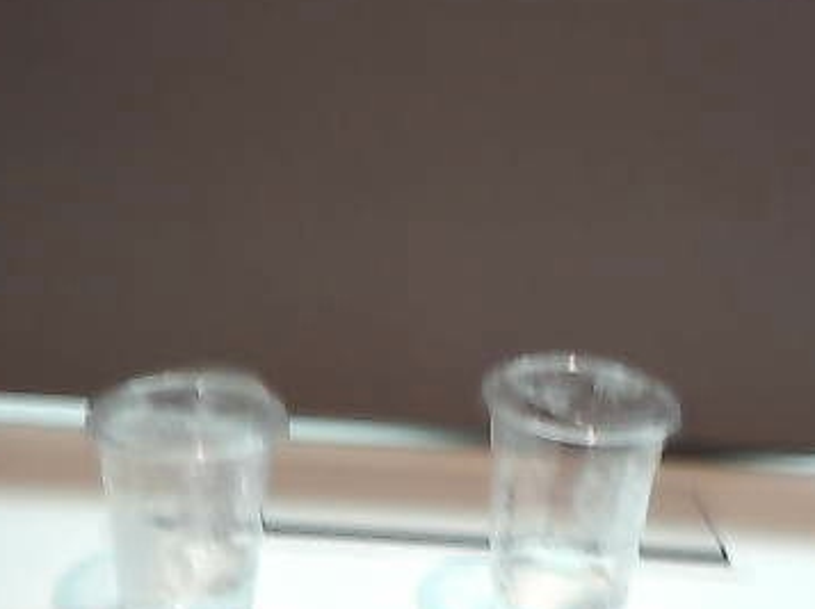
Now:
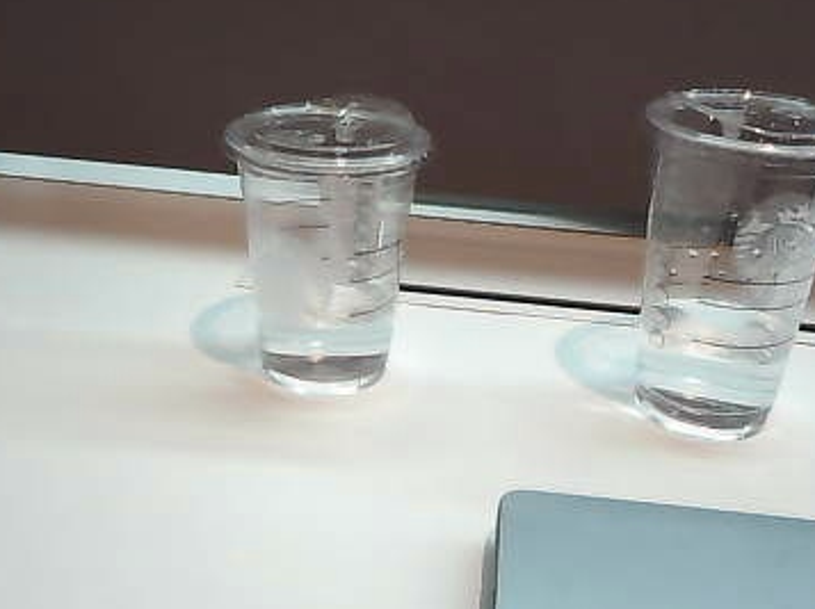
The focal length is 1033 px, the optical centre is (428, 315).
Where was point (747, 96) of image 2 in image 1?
[572, 367]
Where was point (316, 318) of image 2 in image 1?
[177, 593]
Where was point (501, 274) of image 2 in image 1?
[363, 506]
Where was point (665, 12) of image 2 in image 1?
[506, 256]
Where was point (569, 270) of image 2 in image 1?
[428, 497]
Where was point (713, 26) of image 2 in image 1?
[549, 267]
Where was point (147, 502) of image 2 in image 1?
out of view
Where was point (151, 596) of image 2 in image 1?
out of view
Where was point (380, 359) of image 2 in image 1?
out of view
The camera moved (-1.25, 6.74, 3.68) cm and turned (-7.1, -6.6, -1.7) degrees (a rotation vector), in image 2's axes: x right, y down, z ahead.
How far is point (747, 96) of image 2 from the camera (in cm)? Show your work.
Match in image 1: (572, 367)
Lens distortion: small
Without the rotation = (572, 367) rotated by (7.1, 6.6, 1.7) degrees = (696, 245)
Disparity in y = 245 - 96 = 149 px
Pixels from centre = 245 - 315 = -70 px
Depth = (focal length · move down - pixels from centre · move ahead) / disparity = (1033 · 6.74 - (-70) · 3.68) / 149 = (6962.42 - (-257.6)) / 149 = 7220.02 / 149 = 48.5 cm
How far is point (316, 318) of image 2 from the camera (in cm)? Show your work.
Match in image 1: (177, 593)
Lens distortion: small
Without the rotation = (177, 593) rotated by (7.1, 6.6, 1.7) degrees = (299, 450)
Disparity in y = 450 - 318 = 132 px
Pixels from centre = 450 - 315 = 135 px
Depth = (focal length · move down - pixels from centre · move ahead) / disparity = (1033 · 6.74 - 135 · 3.68) / 132 = (6962.42 - 496.8) / 132 = 6465.62 / 132 = 49.0 cm
